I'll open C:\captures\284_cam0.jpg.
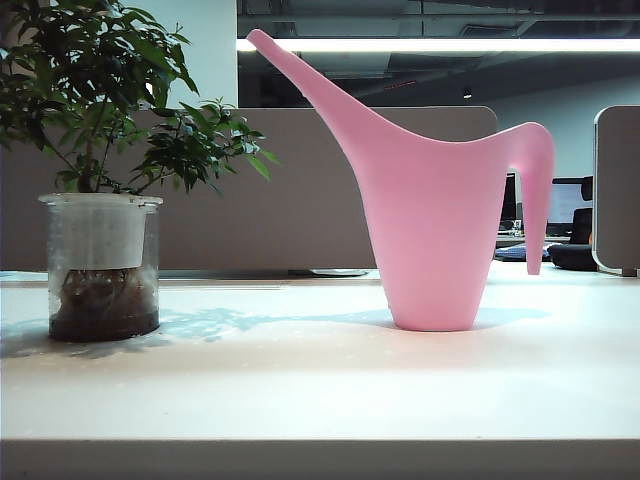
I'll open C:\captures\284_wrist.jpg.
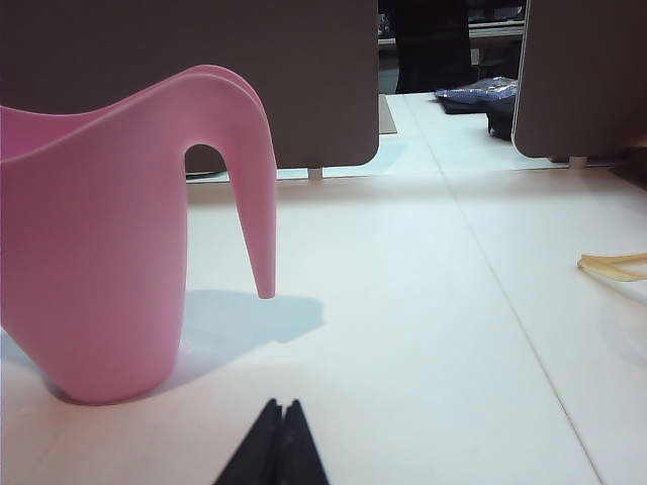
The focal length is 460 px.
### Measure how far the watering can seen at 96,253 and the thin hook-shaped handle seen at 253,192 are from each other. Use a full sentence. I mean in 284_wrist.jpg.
In the real scene, the watering can seen at 96,253 and the thin hook-shaped handle seen at 253,192 are separated by 9.8cm, point to point.

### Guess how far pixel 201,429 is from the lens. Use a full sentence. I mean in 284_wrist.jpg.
The image puts pixel 201,429 at a depth of 30.5cm.

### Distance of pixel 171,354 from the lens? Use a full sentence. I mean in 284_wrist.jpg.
Along the camera's viewing axis, pixel 171,354 is 34.6cm out.

